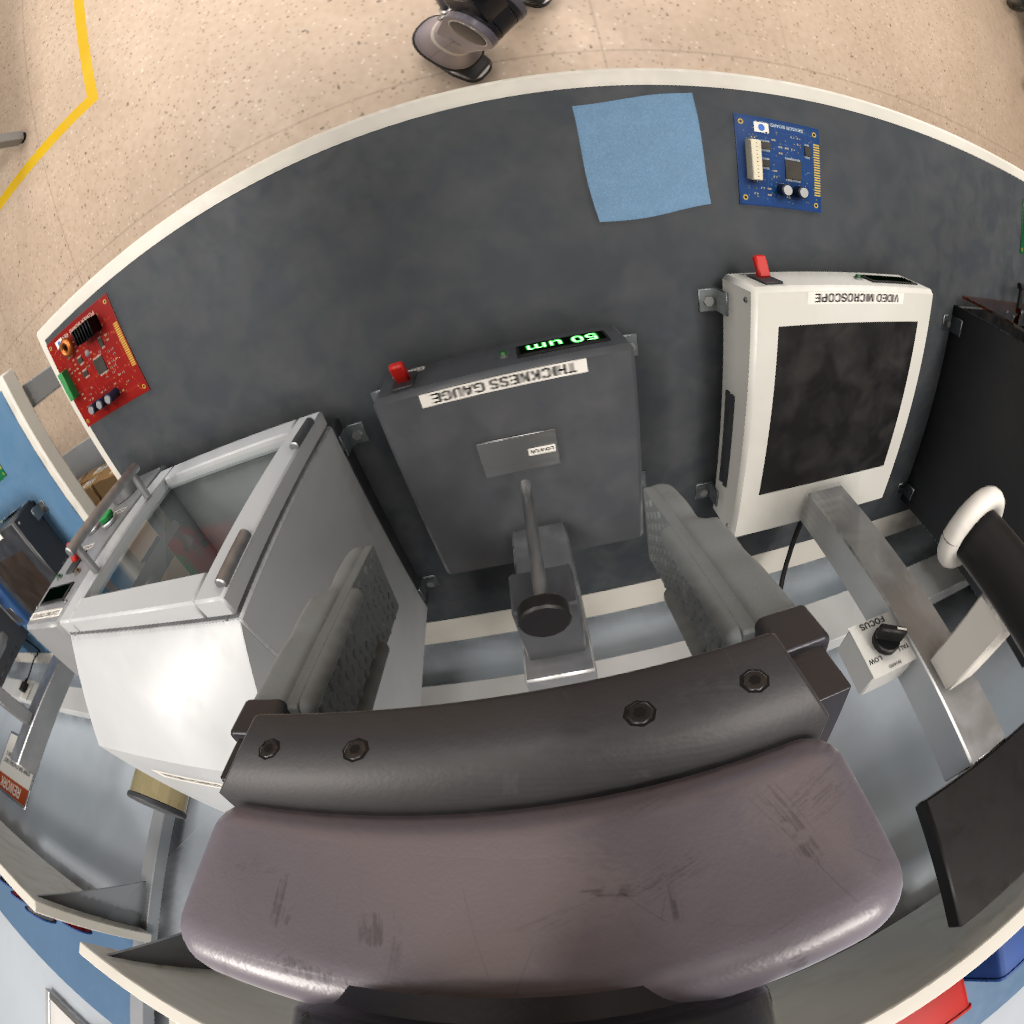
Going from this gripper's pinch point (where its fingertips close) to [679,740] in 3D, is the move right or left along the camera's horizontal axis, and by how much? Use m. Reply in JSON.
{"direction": "right", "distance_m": 0.022}

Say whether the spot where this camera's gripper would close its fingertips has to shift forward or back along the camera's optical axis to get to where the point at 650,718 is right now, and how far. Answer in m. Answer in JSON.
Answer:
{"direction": "back", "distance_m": 0.099}

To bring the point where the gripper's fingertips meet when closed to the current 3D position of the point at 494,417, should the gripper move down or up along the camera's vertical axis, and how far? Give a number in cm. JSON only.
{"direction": "up", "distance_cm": 10.0}

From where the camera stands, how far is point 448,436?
40.4 cm

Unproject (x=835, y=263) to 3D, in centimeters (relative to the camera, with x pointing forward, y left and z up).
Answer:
(35.6, -37.3, 28.7)

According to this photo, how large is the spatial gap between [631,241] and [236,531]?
1.402 feet

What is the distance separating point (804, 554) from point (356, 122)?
2.920 feet

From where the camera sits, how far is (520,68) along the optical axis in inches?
28.74

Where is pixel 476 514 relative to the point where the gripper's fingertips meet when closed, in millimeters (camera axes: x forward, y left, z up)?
(314, 38, 11)

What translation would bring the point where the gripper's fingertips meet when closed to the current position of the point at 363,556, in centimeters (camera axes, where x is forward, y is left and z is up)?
(-1.0, 5.1, -0.1)

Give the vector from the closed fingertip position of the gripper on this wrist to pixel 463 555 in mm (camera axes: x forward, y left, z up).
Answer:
(352, 56, -36)

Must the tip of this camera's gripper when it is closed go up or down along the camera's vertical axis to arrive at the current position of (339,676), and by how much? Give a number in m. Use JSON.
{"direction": "down", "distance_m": 0.029}

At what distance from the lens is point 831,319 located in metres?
0.332

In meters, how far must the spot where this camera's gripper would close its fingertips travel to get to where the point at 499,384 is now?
0.253

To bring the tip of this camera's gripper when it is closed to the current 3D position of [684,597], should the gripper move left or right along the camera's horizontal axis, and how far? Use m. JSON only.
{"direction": "right", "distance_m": 0.047}

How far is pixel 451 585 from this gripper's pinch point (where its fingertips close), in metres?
0.515

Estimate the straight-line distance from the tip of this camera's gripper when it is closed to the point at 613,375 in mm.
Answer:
274

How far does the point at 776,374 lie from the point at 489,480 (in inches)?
12.34

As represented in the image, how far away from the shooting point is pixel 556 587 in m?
0.324

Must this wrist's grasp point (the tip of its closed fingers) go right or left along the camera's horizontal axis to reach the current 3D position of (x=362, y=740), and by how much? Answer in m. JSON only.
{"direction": "left", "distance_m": 0.024}
